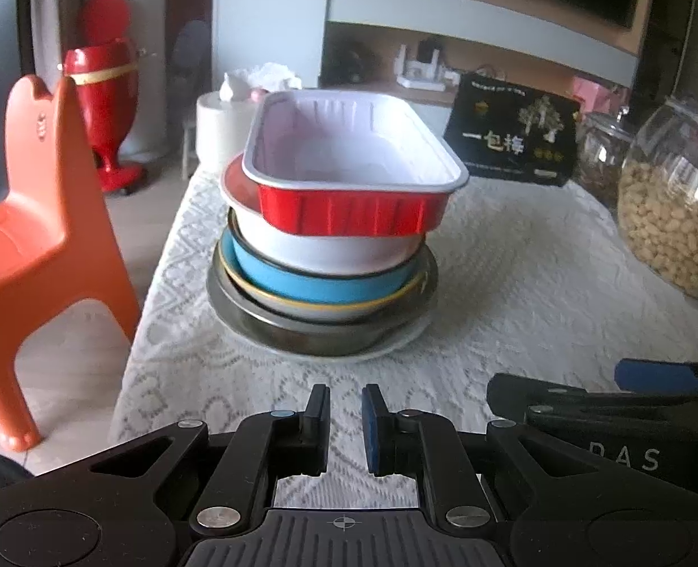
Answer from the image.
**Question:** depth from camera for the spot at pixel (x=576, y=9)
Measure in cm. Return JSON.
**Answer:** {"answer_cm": 159.0}

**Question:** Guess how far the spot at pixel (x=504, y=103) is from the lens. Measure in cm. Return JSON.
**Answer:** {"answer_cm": 59.1}

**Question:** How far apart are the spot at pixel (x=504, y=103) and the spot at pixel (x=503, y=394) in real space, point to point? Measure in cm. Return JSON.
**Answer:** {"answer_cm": 57.0}

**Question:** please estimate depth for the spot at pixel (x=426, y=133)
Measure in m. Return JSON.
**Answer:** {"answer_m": 0.255}

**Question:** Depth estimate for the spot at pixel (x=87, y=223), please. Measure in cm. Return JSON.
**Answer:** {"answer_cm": 59.1}

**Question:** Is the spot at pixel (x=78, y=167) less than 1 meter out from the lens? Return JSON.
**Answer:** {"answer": true}

